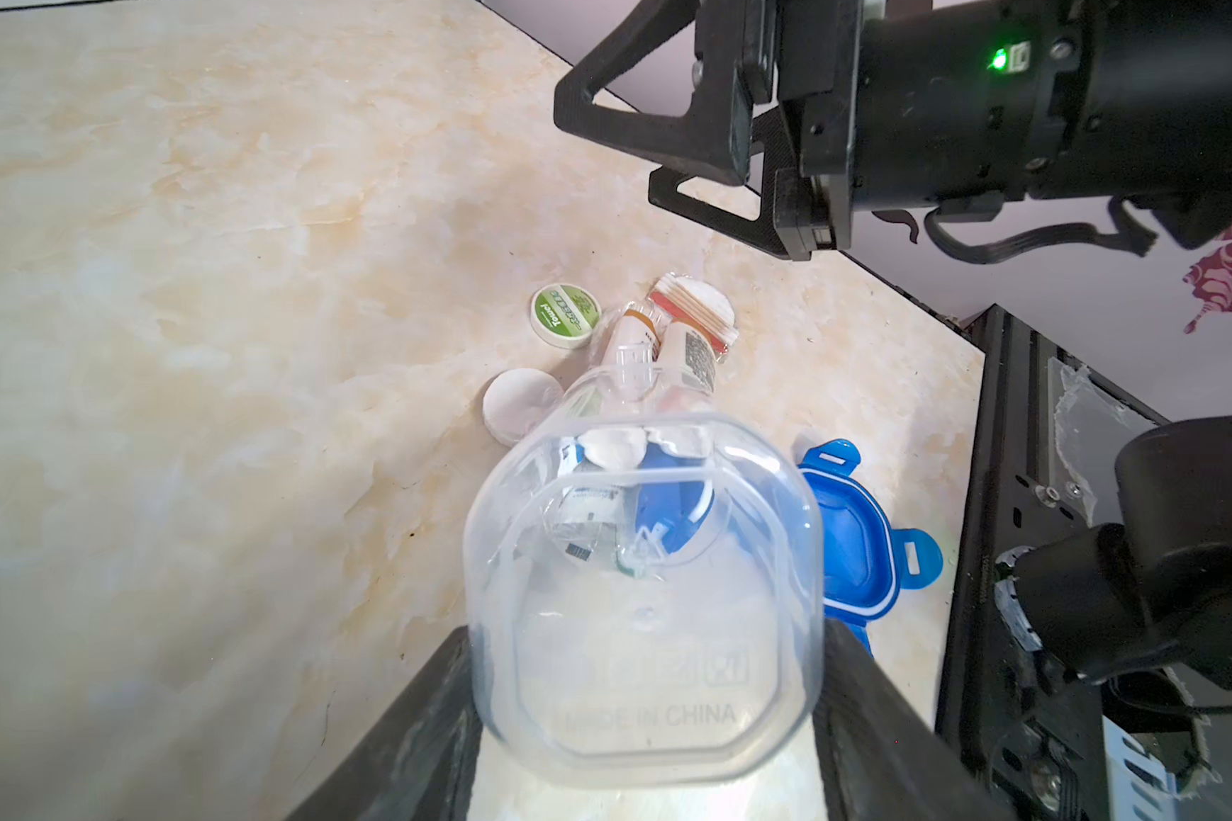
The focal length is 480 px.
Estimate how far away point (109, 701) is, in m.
0.161
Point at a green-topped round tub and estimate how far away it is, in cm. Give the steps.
Pixel: (565, 316)
Endpoints: (531, 298), (593, 331)
Size in the image = √((593 - 531)² + (331 - 298)²) = 70 px
Actual size ≈ 4.5 cm
Distance from the camera = focal length · actual size / size in the image = 480 · 4.5 / 70 = 30.9 cm
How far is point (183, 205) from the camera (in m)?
0.273
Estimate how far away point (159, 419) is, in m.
0.211
